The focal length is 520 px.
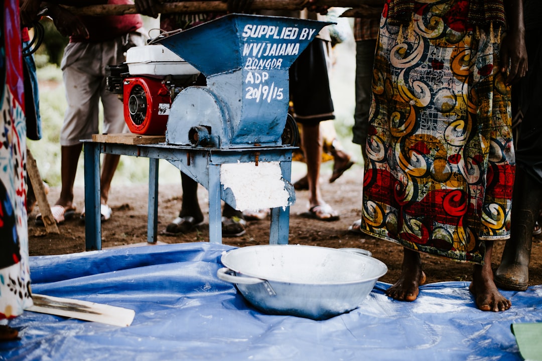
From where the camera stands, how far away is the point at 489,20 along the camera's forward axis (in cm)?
222

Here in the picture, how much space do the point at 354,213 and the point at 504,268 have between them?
2.42 metres

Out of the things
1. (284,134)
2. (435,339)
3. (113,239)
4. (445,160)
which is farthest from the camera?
(113,239)

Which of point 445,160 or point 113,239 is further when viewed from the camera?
point 113,239

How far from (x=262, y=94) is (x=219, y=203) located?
0.57 metres

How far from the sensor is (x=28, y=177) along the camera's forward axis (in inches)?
169

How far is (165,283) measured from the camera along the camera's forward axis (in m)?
2.33

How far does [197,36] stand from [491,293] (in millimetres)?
1779

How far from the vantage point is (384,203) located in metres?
2.54

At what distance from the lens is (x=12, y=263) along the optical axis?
1559mm

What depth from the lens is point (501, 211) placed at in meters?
2.34

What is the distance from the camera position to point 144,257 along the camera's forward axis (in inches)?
99.4

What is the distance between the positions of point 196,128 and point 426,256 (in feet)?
6.11

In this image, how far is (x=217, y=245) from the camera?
2586 mm

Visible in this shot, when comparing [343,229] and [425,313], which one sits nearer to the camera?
[425,313]

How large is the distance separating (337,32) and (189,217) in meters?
2.07

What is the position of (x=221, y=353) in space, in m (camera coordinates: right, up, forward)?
(-0.16, -0.57, 1.71)

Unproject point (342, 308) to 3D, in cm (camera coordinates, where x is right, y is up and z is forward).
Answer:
(29, -51, 207)

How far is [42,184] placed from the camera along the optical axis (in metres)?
3.96

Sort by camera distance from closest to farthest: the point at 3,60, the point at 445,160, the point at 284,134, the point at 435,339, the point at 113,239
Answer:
the point at 3,60 → the point at 435,339 → the point at 445,160 → the point at 284,134 → the point at 113,239

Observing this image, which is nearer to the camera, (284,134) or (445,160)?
(445,160)

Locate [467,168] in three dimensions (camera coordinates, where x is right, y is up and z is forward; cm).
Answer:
(88, 5, 233)

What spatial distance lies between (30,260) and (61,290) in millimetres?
272
